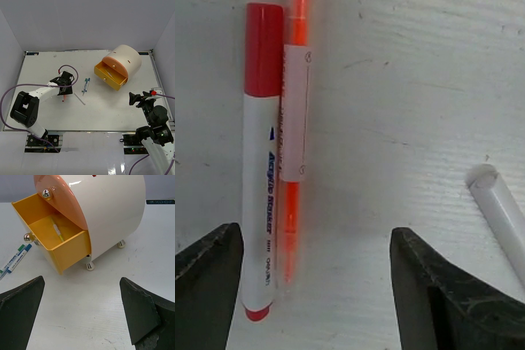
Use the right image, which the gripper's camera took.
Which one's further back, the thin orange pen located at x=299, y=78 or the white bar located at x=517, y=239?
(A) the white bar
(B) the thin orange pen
A
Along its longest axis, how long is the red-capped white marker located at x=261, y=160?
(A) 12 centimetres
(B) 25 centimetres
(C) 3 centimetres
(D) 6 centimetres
A
